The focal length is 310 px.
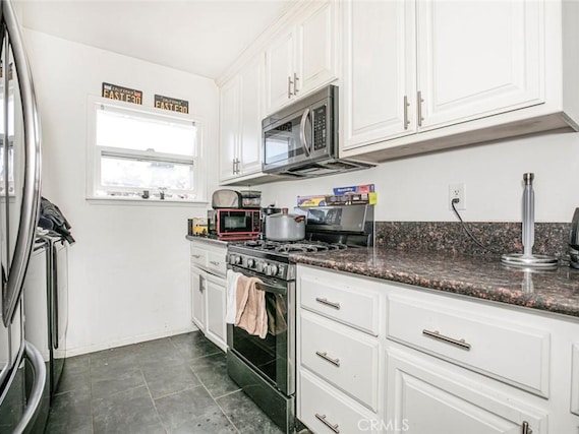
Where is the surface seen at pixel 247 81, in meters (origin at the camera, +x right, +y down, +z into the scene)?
(-0.34, -1.11, 2.54)

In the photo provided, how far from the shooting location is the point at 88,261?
254cm

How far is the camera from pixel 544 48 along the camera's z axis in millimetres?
933

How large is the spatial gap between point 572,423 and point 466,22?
1.27m

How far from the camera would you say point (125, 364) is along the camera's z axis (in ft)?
7.58

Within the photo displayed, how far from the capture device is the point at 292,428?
1.51m

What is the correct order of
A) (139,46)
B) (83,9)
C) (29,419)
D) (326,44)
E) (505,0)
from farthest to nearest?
(139,46)
(83,9)
(326,44)
(505,0)
(29,419)

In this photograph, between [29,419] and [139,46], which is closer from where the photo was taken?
[29,419]

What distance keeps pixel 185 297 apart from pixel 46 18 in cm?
235

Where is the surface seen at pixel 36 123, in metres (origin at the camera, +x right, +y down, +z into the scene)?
(-0.65, -0.24, 0.82)

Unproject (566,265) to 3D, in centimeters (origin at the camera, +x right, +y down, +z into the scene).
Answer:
(104, 18, 111)

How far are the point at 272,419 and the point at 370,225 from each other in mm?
1198

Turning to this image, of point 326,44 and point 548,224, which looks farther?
point 326,44

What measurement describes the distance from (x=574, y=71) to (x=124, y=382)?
2.78 meters

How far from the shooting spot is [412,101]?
130 cm

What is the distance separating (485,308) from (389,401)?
0.50 meters

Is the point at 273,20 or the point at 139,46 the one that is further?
the point at 139,46

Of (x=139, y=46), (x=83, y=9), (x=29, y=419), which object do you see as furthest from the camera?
(x=139, y=46)

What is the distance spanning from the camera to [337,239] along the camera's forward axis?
207 centimetres

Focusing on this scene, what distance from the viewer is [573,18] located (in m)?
1.00

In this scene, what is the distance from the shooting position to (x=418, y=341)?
3.15 feet

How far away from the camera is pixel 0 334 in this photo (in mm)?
730

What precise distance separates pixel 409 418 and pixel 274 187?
2.17 meters
